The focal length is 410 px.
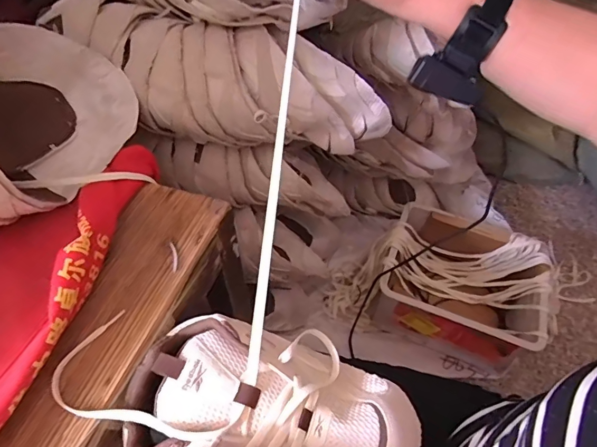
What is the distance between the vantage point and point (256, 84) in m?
0.541

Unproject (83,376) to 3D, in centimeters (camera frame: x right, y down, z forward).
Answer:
(-18.0, 12.9, 34.5)

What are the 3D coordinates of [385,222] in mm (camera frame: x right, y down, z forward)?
(208, -3, 980)

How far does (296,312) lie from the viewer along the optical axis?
0.841 meters

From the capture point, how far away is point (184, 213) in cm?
44.8

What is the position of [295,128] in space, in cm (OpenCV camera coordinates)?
(-0.5, -13.6, 58.6)

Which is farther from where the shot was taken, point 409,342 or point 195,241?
point 409,342

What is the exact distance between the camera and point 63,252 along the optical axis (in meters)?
0.354

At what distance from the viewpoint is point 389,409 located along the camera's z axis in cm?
32.7

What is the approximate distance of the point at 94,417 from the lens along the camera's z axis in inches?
12.54

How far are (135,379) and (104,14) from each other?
436 millimetres

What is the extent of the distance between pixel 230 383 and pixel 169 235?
0.174 meters

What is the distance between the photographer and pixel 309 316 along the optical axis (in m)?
0.829

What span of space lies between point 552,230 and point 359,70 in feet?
2.465

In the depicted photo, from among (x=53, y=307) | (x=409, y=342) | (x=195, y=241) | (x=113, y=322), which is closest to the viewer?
(x=53, y=307)

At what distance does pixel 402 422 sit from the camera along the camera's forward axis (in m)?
0.324

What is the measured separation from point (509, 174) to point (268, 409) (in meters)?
1.113

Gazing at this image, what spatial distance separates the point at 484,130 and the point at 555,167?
10.32 inches

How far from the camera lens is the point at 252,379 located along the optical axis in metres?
0.328

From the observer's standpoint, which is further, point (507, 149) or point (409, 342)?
point (507, 149)

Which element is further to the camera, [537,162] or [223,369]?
[537,162]

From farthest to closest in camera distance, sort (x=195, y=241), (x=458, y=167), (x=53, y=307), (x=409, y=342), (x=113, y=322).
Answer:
(x=458, y=167) → (x=409, y=342) → (x=195, y=241) → (x=113, y=322) → (x=53, y=307)

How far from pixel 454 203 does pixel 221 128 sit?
644 millimetres
